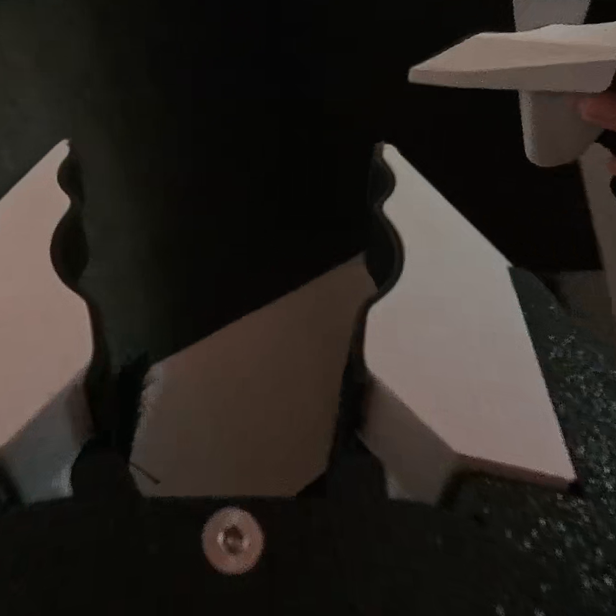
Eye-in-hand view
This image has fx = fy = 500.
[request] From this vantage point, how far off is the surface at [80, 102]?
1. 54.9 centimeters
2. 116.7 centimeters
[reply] 2.
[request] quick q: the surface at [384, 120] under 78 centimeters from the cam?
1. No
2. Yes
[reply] 1.
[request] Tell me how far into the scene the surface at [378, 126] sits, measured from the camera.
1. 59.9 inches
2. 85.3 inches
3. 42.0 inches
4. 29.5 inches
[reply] 1.
